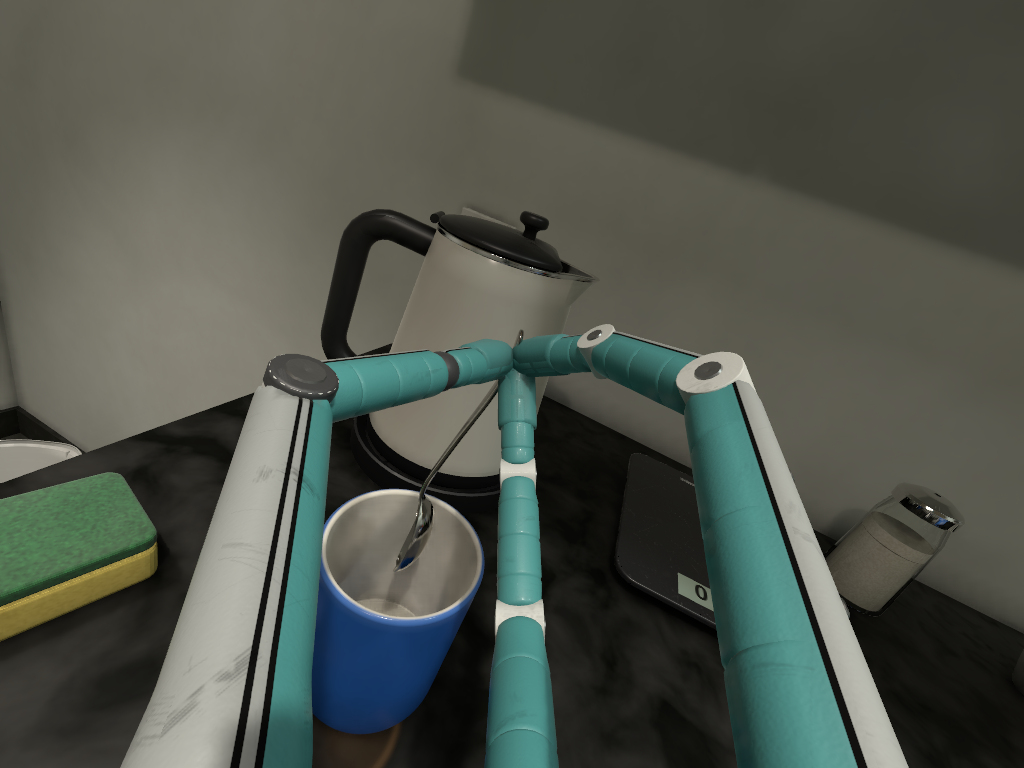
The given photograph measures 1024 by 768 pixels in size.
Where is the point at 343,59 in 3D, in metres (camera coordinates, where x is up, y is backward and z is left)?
(0.446, -0.602, 0.232)

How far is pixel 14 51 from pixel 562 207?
1.117m

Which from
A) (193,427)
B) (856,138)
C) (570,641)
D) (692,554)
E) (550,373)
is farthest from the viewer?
(856,138)

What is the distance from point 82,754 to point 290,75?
76.9cm

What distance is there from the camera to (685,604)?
1.143 feet

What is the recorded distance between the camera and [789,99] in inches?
17.56

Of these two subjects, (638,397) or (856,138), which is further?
(638,397)

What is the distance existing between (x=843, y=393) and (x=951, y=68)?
0.317m

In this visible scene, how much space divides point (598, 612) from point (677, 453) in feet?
1.042

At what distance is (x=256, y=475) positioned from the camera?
0.067m

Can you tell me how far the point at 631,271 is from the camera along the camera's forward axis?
0.550 meters

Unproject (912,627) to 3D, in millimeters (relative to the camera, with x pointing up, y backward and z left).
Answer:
(-251, -451, -412)

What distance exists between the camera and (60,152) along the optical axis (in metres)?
0.867

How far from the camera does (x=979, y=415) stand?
1.533 feet

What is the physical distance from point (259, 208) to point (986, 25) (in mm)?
906

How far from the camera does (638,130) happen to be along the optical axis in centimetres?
50.2

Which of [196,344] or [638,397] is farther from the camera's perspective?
[196,344]

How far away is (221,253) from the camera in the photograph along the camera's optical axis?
0.793 meters

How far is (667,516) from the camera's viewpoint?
0.446m

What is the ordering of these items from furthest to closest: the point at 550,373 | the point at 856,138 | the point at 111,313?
the point at 111,313 → the point at 856,138 → the point at 550,373

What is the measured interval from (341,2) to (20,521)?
26.64 inches

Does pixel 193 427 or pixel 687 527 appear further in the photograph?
pixel 687 527

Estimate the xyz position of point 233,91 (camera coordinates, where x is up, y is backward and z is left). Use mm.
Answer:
(455, -681, 433)
